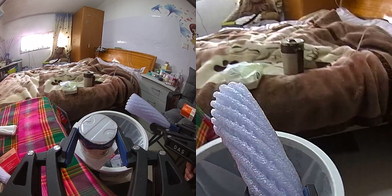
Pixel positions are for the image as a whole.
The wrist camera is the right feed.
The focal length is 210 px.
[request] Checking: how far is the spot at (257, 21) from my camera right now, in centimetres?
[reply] Around 229.6 centimetres.
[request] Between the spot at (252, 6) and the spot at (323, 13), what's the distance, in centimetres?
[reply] Around 114.6 centimetres.
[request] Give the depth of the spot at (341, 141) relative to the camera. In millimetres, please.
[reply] Around 1036 millimetres.
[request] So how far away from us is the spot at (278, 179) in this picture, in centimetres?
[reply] I'd estimate 9.6 centimetres.
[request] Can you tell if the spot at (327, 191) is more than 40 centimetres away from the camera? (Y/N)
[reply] N.
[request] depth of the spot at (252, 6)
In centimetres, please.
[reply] Close to 237.6 centimetres.
